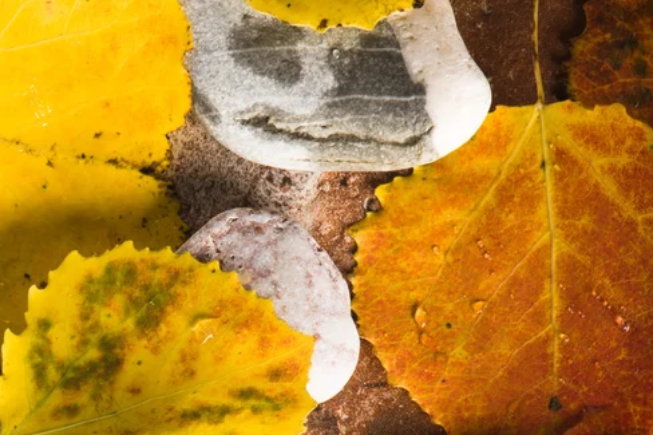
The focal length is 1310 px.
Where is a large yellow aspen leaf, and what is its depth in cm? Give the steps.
Position in the image: (147, 388)
Endpoints: (0, 415), (308, 362)
Size in pixels = √((308 - 0)² + (415 - 362)²) = 313 px
Real size ≈ 4.4 cm
Depth = focal length · real size / size in pixels = 1310 · 4.4 / 313 = 18.4 cm
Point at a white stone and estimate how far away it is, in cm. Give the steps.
Position in the image: (288, 285)
Endpoints: (226, 212), (355, 366)
Size in pixels = √((355 - 226)² + (366 - 212)²) = 201 px
Real size ≈ 3.0 cm
Depth = focal length · real size / size in pixels = 1310 · 3.0 / 201 = 19.6 cm
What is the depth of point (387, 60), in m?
0.194
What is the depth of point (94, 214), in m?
0.196
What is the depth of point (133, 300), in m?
0.184
